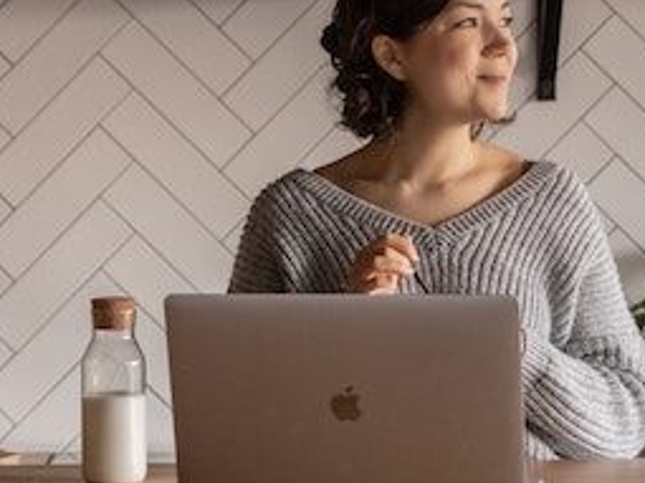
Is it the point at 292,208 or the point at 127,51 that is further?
the point at 127,51

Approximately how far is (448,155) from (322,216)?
18 cm

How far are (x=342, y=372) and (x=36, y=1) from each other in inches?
87.5

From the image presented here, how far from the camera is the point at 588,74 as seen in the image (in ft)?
13.8

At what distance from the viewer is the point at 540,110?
4.21 meters

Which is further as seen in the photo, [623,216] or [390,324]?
[623,216]

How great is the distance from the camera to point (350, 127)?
119 inches

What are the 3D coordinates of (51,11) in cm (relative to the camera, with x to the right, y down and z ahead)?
(-50, -43, 419)

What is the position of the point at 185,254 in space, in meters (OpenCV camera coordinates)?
(-0.25, 0.02, 4.21)

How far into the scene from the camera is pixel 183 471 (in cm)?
219

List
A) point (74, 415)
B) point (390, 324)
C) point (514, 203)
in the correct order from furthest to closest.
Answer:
point (74, 415) > point (514, 203) > point (390, 324)

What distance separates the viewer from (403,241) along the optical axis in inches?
99.0

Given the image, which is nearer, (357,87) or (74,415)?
(357,87)

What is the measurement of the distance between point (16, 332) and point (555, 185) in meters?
1.60

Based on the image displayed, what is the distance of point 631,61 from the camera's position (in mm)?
4208

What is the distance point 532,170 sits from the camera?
9.59 feet

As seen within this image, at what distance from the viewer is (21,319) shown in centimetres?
421

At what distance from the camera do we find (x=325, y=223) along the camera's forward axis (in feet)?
9.53

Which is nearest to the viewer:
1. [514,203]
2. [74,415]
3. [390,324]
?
[390,324]

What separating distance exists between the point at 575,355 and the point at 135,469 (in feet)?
2.19

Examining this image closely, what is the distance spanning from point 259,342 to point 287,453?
0.37 feet

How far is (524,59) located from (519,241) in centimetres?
141

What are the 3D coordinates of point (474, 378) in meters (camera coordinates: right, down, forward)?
(0.14, 0.13, 2.10)
